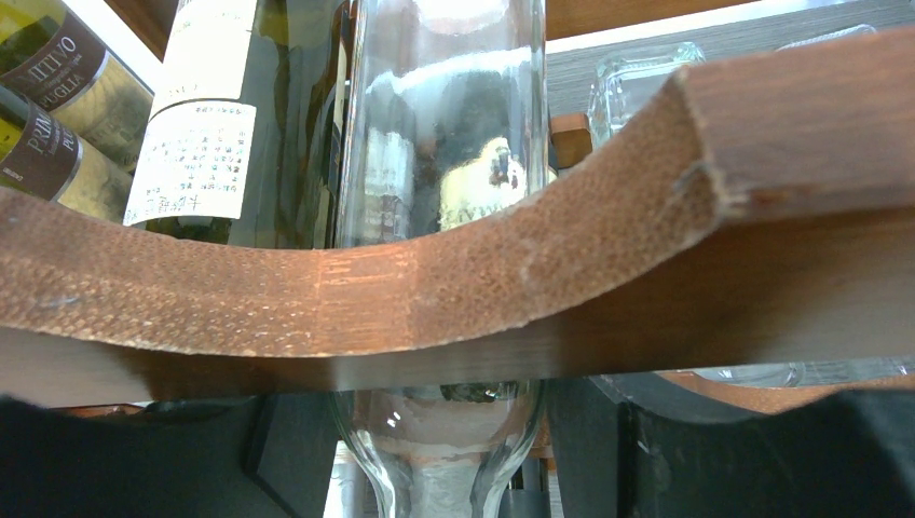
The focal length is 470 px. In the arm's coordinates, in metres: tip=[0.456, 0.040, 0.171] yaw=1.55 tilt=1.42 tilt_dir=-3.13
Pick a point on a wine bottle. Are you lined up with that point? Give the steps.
Wine bottle: pixel (55, 167)
Where the gripper would land if lowered straight down: (442, 321)
Offset right in the picture: about -0.203 m
Offset up in the picture: about 0.103 m
Picture right, in the arm's axes = (cos(yaw), sin(yaw)) = (cos(1.55), sin(1.55)) = (0.021, 1.000)
Picture up, in the arm's axes = (-sin(yaw), cos(yaw)) = (-1.000, 0.021)
Move = offset right * picture right + offset up * picture up = -0.203 * (0.021, 1.000) + 0.103 * (-1.000, 0.021) = (-0.107, -0.201) m
Target = tip + move = (0.456, 0.040) + (-0.107, -0.201) = (0.349, -0.161) m
Length of the move = sqrt((-0.107)^2 + (-0.201)^2) = 0.228 m
Lined up (within 0.02 m)? 0.228 >= 0.02, so no
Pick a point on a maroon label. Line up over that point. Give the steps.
Maroon label: pixel (58, 70)
Where the gripper would land if lowered straight down: (442, 321)
Offset right in the picture: about -0.219 m
Offset up in the picture: about 0.165 m
Picture right, in the arm's axes = (cos(yaw), sin(yaw)) = (cos(1.55), sin(1.55)) = (0.021, 1.000)
Picture up, in the arm's axes = (-sin(yaw), cos(yaw)) = (-1.000, 0.021)
Move = offset right * picture right + offset up * picture up = -0.219 * (0.021, 1.000) + 0.165 * (-1.000, 0.021) = (-0.170, -0.216) m
Target = tip + move = (0.456, 0.040) + (-0.170, -0.216) = (0.286, -0.176) m
Length of the move = sqrt((-0.170)^2 + (-0.216)^2) = 0.275 m
Lined up already (within 0.02 m)? 0.275 >= 0.02, so no
